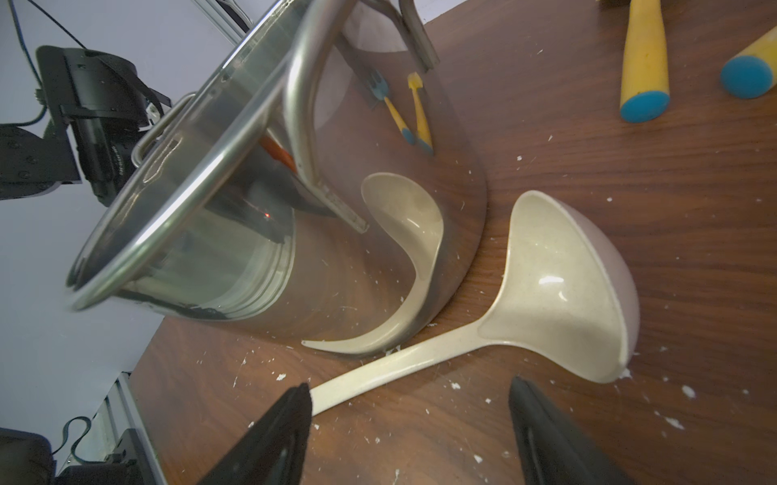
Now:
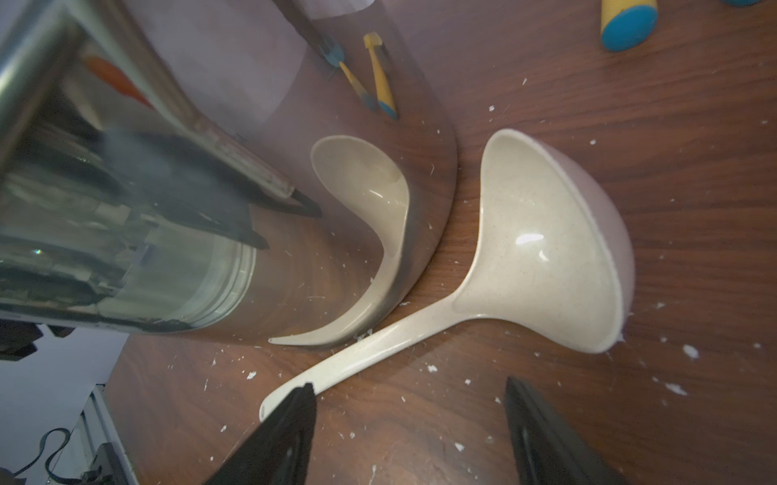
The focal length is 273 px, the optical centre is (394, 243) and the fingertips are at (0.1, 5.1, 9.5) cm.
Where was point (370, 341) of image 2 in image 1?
[398, 356]
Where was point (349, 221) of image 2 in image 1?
[384, 242]
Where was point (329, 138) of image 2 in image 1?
[380, 173]
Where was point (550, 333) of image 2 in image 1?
[564, 363]
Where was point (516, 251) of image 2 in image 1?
[538, 289]
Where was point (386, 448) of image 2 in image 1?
[409, 454]
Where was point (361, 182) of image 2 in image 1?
[401, 211]
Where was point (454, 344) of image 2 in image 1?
[477, 365]
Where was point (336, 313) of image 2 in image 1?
[367, 326]
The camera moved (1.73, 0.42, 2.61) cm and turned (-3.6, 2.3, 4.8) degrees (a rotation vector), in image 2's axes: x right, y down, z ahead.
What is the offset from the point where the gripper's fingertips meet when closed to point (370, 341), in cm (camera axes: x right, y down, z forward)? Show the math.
Same point in image 1: (398, 356)
Lens distortion: small
Without the rotation = (398, 356) rotated by (3.6, -2.3, -4.8) degrees = (396, 336)
Parallax in x = 396 - 370 = 26 px
Pixels from centre = 396 - 394 = 2 px
Depth = (focal length * move right - pixels from centre * move ahead) / parallax = (273 * 1.73 - 2 * 2.61) / 26 = (472.29 - 5.22) / 26 = 467.07 / 26 = 18.0 cm
Right of the camera ~ -1.6 cm
Down from the camera ~ 6.0 cm
Offset = (right, down, depth) - fingertips = (-1.6, 6.0, 18.0) - (0.1, 5.1, 9.5) = (-1.7, 0.9, 8.5) cm
Would the fingertips close on that exact spot? no
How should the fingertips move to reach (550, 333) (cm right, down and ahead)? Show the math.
Same point in image 1: (564, 363)
Lens distortion: small
Without the rotation = (564, 363) rotated by (3.6, -2.3, -4.8) degrees = (554, 327)
Parallax in y = 327 - 333 = -6 px, too small to triangulate
Depth ~ 12.0 cm
Right of the camera ~ 6.8 cm
Down from the camera ~ 3.7 cm
Offset = (right, down, depth) - fingertips = (6.8, 3.7, 12.0) - (0.1, 5.1, 9.5) = (6.7, -1.4, 2.5) cm
Would the fingertips close on that exact spot? no
